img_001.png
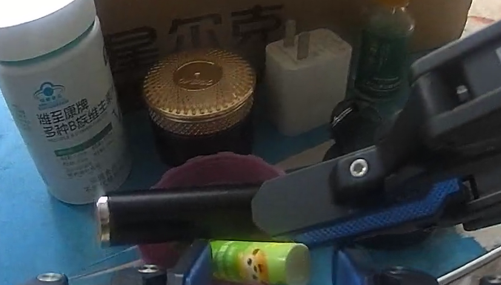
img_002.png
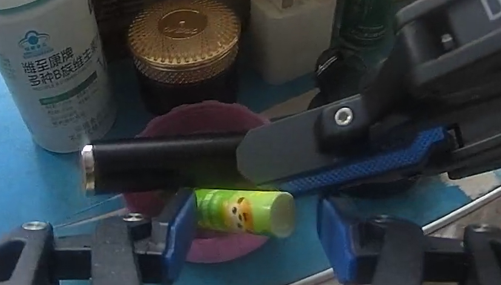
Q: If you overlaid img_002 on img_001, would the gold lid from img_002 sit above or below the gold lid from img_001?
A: Above
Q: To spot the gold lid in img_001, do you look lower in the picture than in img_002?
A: Yes
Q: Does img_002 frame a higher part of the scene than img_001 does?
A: No
